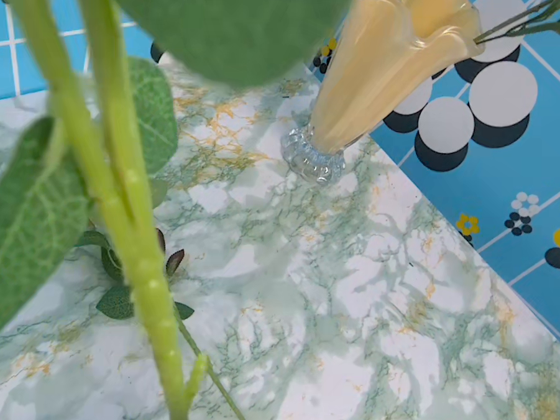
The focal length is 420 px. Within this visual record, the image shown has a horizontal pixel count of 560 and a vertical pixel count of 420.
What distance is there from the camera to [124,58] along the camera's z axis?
0.206ft

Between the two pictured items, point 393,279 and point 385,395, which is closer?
point 385,395

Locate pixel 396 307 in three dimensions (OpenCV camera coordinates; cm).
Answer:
(13.0, 11.0, 53.8)

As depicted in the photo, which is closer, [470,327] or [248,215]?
[248,215]

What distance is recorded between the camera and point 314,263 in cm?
52.3

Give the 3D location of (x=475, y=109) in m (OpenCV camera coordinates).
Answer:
(0.264, -0.132, 0.679)

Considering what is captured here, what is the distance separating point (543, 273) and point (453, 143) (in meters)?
0.210

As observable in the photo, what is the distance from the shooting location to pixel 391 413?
0.455 metres

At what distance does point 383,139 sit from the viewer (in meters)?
0.788

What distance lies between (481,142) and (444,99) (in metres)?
0.079

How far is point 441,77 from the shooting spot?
0.699 metres

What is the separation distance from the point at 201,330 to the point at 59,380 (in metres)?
0.142

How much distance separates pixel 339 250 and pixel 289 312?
118 millimetres

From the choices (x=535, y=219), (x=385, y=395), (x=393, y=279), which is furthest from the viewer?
(x=535, y=219)

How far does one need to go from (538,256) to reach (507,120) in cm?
18.5

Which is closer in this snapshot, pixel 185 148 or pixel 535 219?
pixel 185 148

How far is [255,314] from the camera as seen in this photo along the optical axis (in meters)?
0.449

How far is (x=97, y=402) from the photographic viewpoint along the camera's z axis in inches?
12.94

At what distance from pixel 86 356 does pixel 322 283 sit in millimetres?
279

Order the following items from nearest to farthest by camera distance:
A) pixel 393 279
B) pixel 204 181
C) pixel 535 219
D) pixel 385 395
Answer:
pixel 385 395 → pixel 204 181 → pixel 393 279 → pixel 535 219

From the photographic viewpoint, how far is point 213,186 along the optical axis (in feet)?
1.715

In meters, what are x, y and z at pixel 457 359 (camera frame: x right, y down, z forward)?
(0.195, 0.163, 0.535)

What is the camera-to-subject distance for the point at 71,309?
36.0cm
